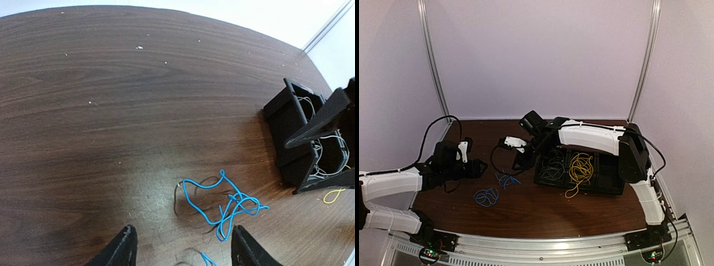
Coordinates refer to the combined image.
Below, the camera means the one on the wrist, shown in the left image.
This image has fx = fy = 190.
which one is more distant point (261, 164) or point (252, 74) point (252, 74)
Tell me the distance from the viewpoint to point (288, 181). 25.5cm
Quick one: depth of point (215, 50)? 36.5cm
How far away from the viewer does point (167, 214) sit? 19.2cm
Which object has the greater depth, point (31, 87) or point (255, 84)? point (255, 84)
